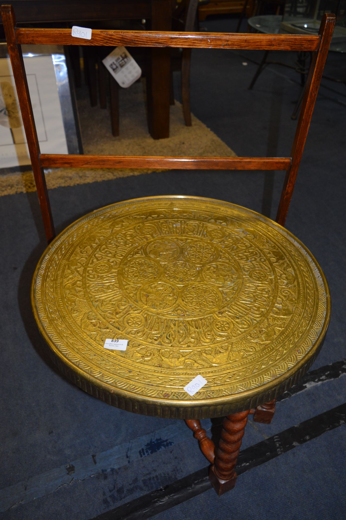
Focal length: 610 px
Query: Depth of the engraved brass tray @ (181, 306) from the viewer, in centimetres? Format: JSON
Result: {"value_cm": 125.3}
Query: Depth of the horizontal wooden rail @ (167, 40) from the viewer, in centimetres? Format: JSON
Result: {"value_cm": 122.9}
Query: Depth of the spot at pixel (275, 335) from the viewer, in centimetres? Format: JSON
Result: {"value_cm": 119.8}
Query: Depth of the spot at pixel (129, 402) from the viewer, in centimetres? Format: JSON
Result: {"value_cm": 110.5}
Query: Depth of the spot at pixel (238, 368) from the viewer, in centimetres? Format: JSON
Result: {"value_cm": 113.8}
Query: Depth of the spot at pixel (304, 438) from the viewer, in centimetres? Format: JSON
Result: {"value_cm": 151.0}
